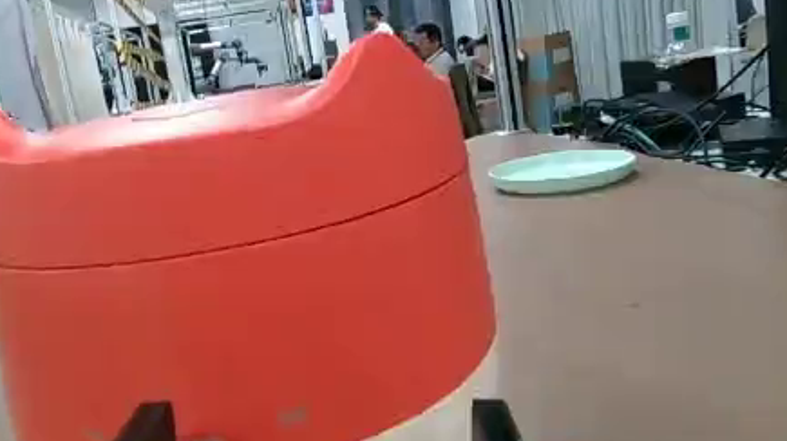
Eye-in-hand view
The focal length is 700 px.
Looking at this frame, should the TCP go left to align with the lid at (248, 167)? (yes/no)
Yes.
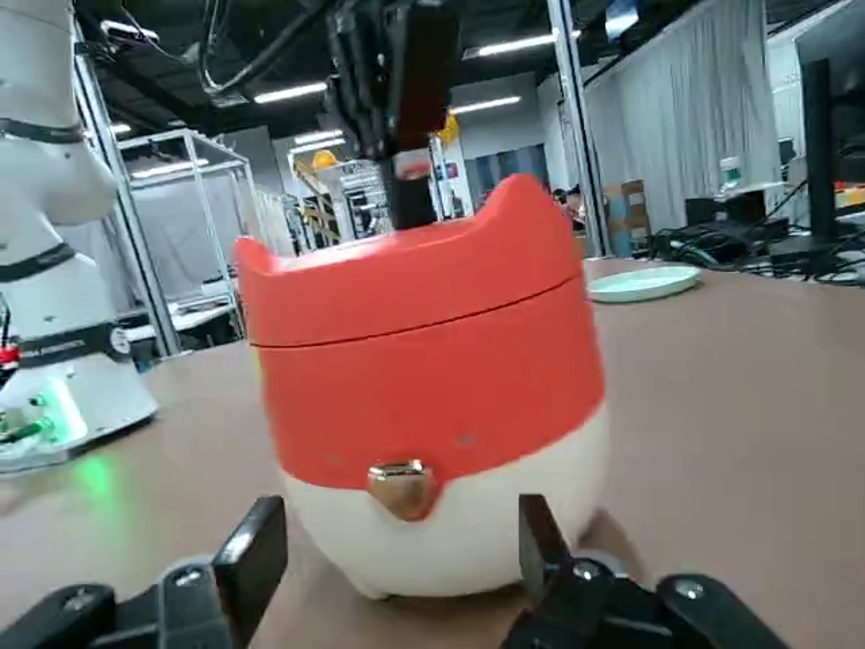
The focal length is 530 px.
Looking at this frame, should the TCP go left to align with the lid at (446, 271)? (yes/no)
No.
